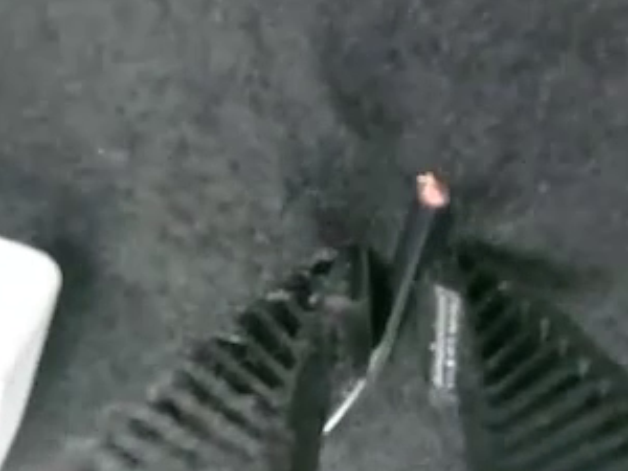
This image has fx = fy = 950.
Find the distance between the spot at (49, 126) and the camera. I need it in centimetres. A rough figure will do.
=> 12 centimeters
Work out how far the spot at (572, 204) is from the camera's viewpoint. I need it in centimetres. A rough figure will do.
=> 12 centimeters
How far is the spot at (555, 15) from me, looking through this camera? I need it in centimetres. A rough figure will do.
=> 10 centimeters
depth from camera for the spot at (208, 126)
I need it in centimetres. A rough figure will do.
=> 12 centimeters
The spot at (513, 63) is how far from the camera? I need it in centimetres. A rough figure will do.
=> 11 centimeters
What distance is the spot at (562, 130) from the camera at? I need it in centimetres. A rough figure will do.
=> 11 centimeters
